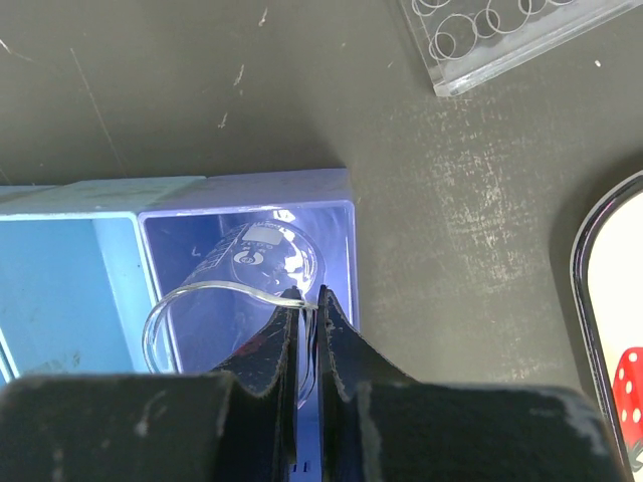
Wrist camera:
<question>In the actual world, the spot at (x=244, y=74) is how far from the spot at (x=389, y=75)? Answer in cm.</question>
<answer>6.7 cm</answer>
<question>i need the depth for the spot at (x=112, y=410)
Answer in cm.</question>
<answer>3.2 cm</answer>
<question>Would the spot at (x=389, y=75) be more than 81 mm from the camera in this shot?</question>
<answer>yes</answer>
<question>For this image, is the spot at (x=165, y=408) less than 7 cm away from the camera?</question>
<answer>yes</answer>
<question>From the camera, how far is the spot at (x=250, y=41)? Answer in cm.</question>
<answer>17.9 cm</answer>
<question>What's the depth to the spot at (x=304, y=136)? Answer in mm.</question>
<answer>191 mm</answer>
